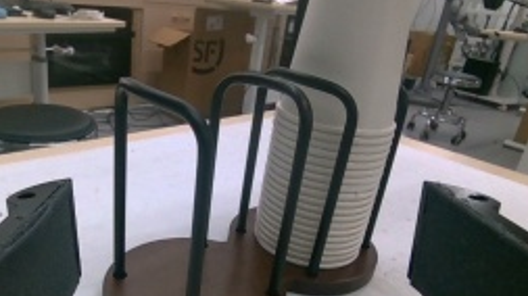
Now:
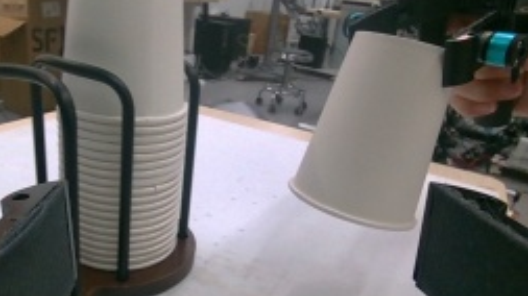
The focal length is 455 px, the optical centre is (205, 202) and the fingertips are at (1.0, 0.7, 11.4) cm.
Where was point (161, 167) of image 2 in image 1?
[366, 177]
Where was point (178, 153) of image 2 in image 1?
[381, 166]
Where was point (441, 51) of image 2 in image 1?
out of view
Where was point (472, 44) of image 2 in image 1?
out of view
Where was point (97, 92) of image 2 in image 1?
[322, 103]
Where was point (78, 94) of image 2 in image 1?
[313, 104]
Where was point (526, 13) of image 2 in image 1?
out of view
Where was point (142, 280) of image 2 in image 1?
[329, 279]
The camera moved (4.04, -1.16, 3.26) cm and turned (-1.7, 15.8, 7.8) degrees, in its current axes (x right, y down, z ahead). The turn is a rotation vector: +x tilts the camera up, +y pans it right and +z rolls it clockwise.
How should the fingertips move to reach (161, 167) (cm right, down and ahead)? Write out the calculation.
Match in image 1: (366, 177)
Lens distortion: small
Corrected for the turn = (366, 177) rotated by (1.7, -15.8, -7.8) degrees = (229, 153)
Parallax in x = 229 − 161 = 68 px
Pixels from centre = 229 − 205 = 24 px
Depth = (focal length × move right − pixels from centre × move ahead) / parallax = (455 × 4.04 − 24 × 3.26) / 68 = (1838.2 − 78.24) / 68 = 1759.96 / 68 = 25.9 cm
Right of the camera = (x − centre x) × depth / focal length = (161 − 205) × 25.9 / 455 = -2.5 cm
Down from the camera = (y − centre y) × depth / focal length = (167 − 202) × 25.9 / 455 = -2.0 cm
From the fingertips = (right, down, depth) − fingertips = (-2.5, -2.0, 25.9) − (1.0, 0.7, 11.4) = (-3.5, -2.7, 14.5) cm
If I closed now, would that point be between the fingertips? no
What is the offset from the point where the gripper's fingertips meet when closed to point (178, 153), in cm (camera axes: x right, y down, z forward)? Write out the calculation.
Match in image 1: (381, 166)
Lens distortion: small
Corrected for the turn = (381, 166) rotated by (1.7, -15.8, -7.8) degrees = (241, 141)
Parallax in x = 241 − 178 = 63 px
Pixels from centre = 241 − 205 = 36 px
Depth = (focal length × move right − pixels from centre × move ahead) / parallax = (455 × 4.04 − 36 × 3.26) / 63 = (1838.2 − 117.36) / 63 = 1720.84 / 63 = 27.3 cm
Right of the camera = (x − centre x) × depth / focal length = (178 − 205) × 27.3 / 455 = -1.6 cm
Down from the camera = (y − centre y) × depth / focal length = (153 − 202) × 27.3 / 455 = -2.9 cm
From the fingertips = (right, down, depth) − fingertips = (-1.6, -2.9, 27.3) − (1.0, 0.7, 11.4) = (-2.6, -3.6, 15.9) cm
If I closed now, would that point be between the fingertips? no
